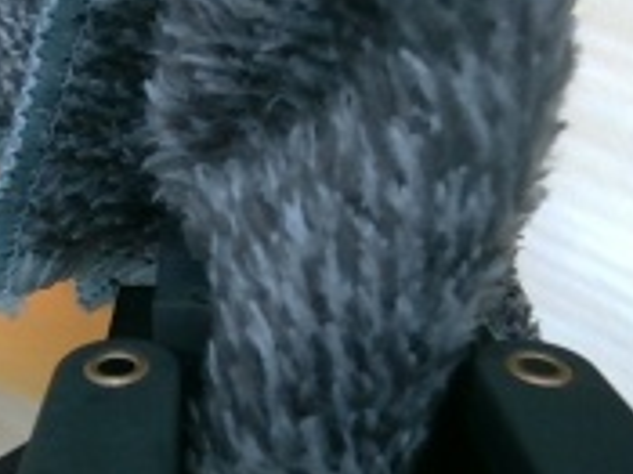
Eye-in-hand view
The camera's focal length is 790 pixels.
### What distance separates the grey fuzzy cloth @ (356, 85) from the spot at pixel (475, 414)?
(A) 1.7 centimetres
(B) 10.7 centimetres
(C) 5.8 centimetres
(D) 3.1 centimetres
(D)

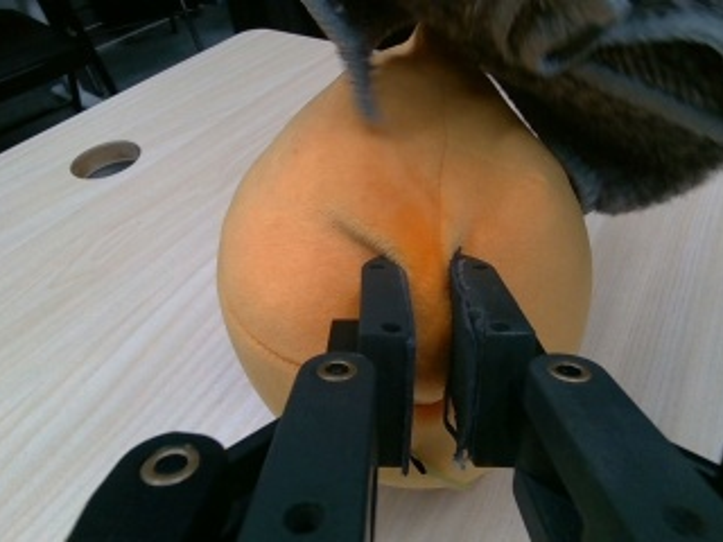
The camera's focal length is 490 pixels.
### What distance separates the spot at pixel (138, 346) from the spot at pixel (541, 195)?
(A) 20.6 centimetres
(B) 11.6 centimetres
(C) 64.9 centimetres
(D) 36.6 centimetres
(A)

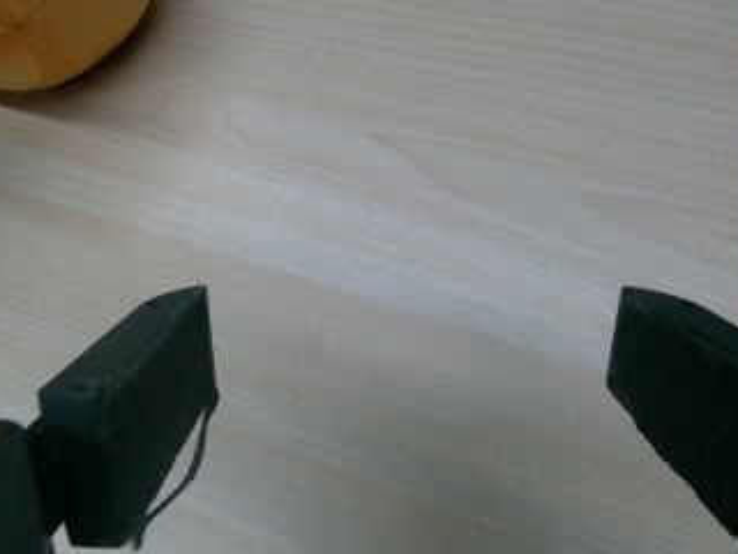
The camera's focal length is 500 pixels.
### What distance separates the orange plush @ (8, 40) from the spot at pixel (49, 211)?
(A) 6.3 centimetres
(B) 13.5 centimetres
(A)

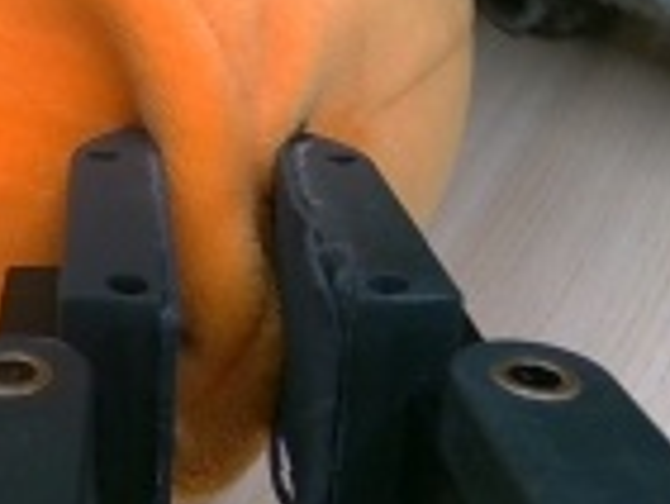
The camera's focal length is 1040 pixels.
### What distance separates the spot at pixel (634, 487) from the spot at pixel (548, 254)?
(A) 49.2 centimetres
(B) 7.6 centimetres
(C) 14.2 centimetres
(D) 26.4 centimetres
(C)

